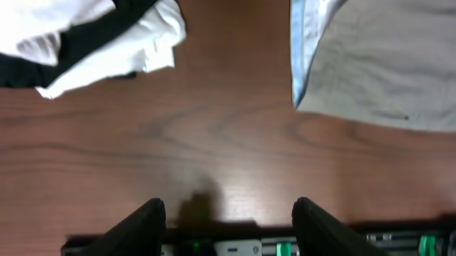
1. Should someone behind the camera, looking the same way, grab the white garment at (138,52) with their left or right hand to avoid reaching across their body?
left
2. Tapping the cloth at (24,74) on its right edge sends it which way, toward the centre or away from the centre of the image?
away from the centre
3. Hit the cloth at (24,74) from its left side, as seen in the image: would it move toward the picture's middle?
yes
